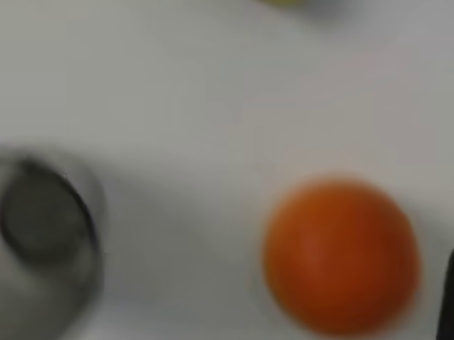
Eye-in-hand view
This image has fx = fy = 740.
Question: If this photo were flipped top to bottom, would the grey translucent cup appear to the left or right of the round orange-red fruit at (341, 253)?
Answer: left

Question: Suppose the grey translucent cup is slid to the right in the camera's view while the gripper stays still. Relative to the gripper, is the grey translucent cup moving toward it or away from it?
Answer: toward it

